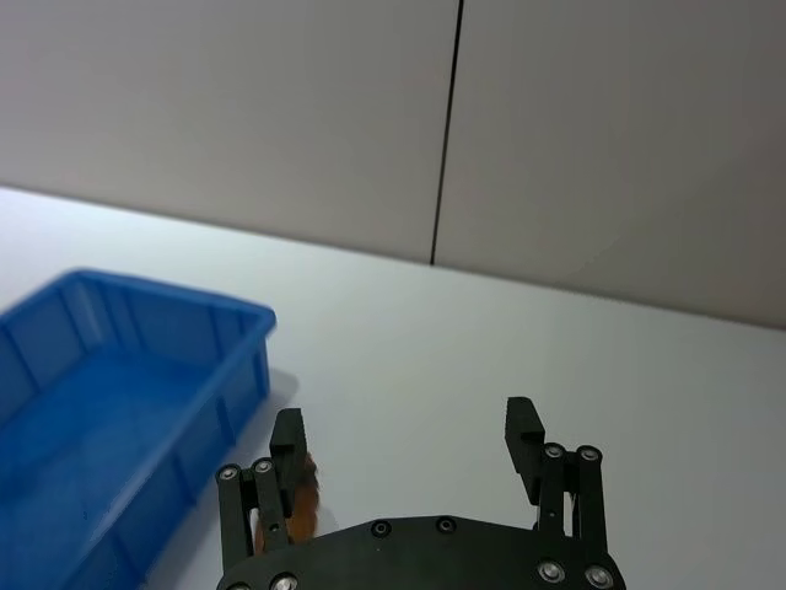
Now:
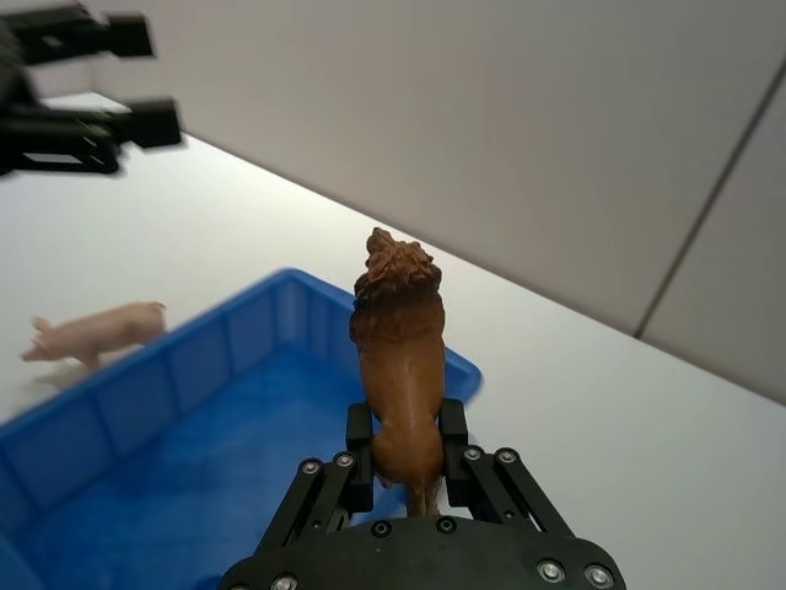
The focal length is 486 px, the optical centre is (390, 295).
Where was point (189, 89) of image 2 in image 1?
out of view
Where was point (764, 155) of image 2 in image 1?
[466, 89]
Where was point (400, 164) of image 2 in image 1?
[186, 160]
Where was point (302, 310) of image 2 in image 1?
[100, 308]
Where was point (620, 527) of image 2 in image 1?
[426, 408]
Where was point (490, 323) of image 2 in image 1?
[300, 284]
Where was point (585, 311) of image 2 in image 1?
[384, 255]
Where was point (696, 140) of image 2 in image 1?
[417, 87]
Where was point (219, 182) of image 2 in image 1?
out of view
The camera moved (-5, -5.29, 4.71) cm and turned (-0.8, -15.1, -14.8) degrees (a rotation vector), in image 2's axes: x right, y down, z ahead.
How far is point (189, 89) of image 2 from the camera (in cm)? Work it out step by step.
Same point in image 1: out of view, so can't triangulate
Depth ≈ 72.3 cm
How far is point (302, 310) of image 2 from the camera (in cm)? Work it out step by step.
Same point in image 1: (100, 308)
Lens distortion: small
Without the rotation = (100, 308) rotated by (0.8, 15.1, 14.8) degrees = (258, 249)
Parallax in y = 249 - 310 = -61 px
Pixels from centre = 249 - 295 = -46 px
Depth = (focal length × move down - pixels from centre × move ahead) / parallax = (486 × (-5.29) - (-46) × 4.71) / (-61) = (-2570.94 - (-216.66)) / (-61) = -2354.28 / (-61) = 38.6 cm
